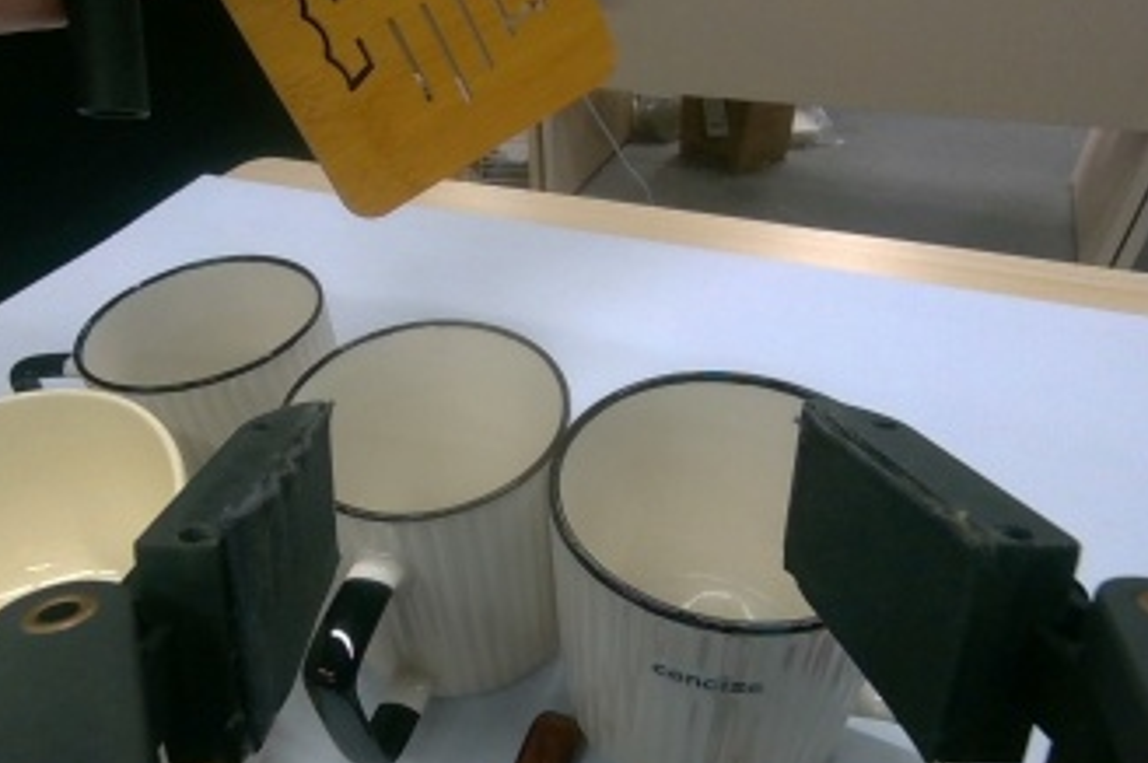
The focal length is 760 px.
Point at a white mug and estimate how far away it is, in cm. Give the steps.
Location: (446, 390)
Edges: (426, 323), (444, 693)
Size in the image = sqrt((444 - 426)^2 + (693 - 323)^2) = 370 px
True size: about 12.0 cm
Depth = focal length * true size / size in the image = 760 * 12.0 / 370 = 24.6 cm
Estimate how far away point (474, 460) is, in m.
0.284
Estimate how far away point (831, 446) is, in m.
0.089
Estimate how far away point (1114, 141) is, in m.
1.526
